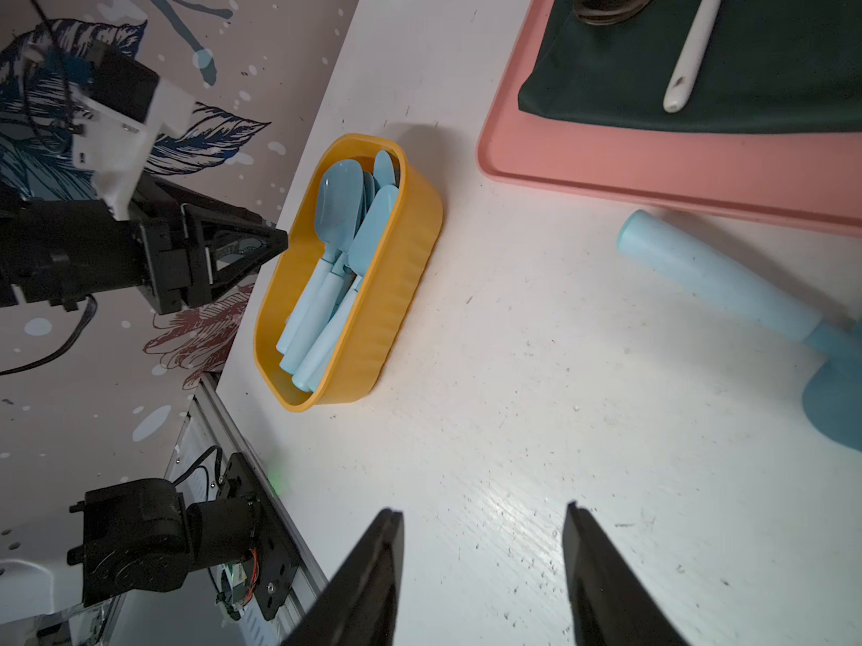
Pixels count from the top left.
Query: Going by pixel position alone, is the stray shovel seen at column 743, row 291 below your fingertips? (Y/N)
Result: N.
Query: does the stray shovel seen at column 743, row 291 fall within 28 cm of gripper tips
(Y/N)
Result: Y.
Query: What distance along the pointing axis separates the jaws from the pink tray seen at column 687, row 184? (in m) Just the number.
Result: 0.176
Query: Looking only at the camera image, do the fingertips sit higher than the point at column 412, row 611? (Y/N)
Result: Y.
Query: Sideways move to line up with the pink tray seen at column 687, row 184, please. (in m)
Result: 0.128 right
